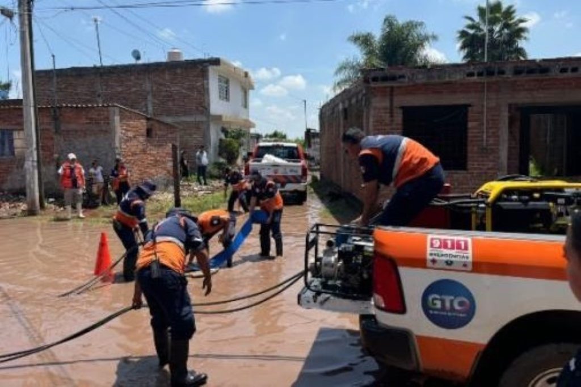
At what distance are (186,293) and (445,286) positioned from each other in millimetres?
2394

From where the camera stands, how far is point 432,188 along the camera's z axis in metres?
5.06

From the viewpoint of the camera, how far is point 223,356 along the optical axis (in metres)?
5.76

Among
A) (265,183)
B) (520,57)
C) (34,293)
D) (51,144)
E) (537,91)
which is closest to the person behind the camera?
(34,293)

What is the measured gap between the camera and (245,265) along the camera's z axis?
32.9 ft

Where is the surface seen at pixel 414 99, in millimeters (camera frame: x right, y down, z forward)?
(2708, -2063, 13461)

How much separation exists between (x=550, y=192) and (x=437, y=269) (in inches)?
80.7

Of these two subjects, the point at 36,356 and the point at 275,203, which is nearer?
the point at 36,356

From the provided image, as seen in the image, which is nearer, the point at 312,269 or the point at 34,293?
the point at 312,269

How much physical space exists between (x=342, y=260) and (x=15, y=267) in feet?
25.9

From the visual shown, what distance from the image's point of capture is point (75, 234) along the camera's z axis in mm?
14195

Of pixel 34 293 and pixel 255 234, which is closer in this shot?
pixel 34 293

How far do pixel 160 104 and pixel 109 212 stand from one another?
13.3m

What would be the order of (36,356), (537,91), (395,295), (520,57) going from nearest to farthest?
(395,295), (36,356), (537,91), (520,57)

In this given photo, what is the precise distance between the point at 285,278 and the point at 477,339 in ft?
19.0

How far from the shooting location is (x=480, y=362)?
11.6 ft

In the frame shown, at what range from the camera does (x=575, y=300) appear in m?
3.25

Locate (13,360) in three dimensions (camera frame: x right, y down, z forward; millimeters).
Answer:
(-2574, 1555, 5734)

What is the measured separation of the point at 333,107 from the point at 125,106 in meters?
12.4

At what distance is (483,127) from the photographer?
1328cm

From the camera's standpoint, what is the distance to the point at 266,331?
650cm

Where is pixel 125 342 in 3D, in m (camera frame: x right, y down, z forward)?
(-1.66, 1.50, 6.22)

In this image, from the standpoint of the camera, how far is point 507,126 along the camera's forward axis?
43.4ft
